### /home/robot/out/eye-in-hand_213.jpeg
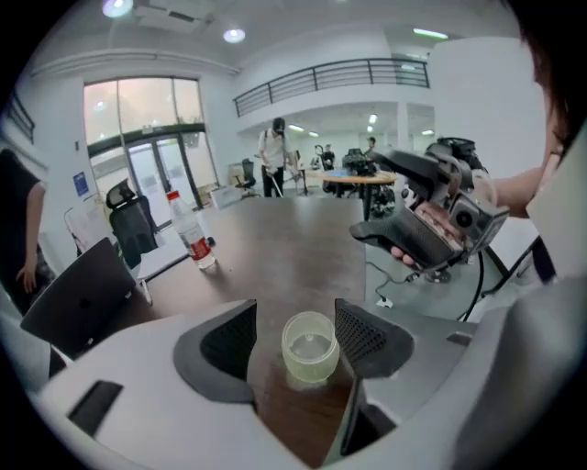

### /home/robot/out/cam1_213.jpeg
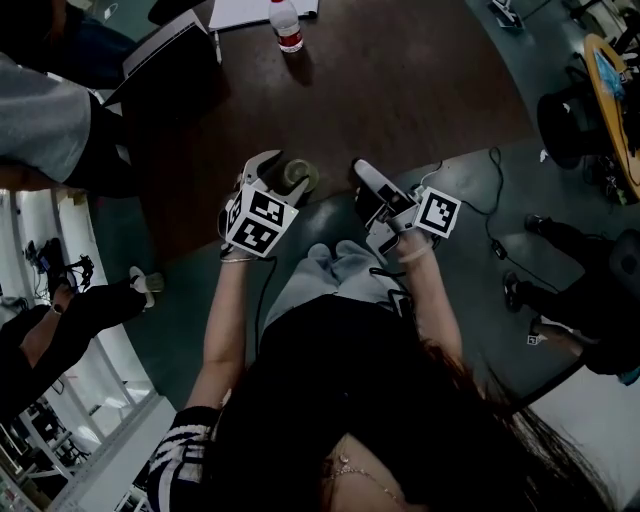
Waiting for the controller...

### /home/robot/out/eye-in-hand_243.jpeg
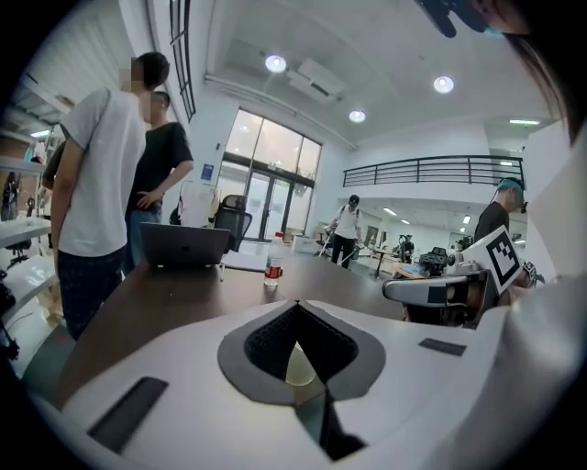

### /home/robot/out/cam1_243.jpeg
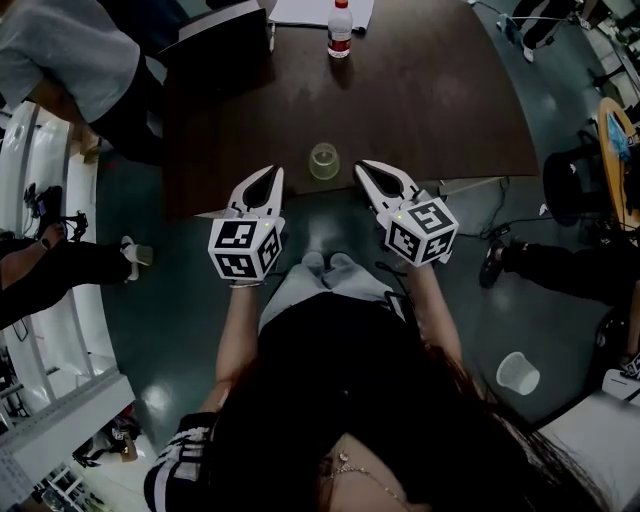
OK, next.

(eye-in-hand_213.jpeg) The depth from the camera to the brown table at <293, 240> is 0.447 meters.
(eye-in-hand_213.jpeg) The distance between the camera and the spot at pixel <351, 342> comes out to 0.082 meters.
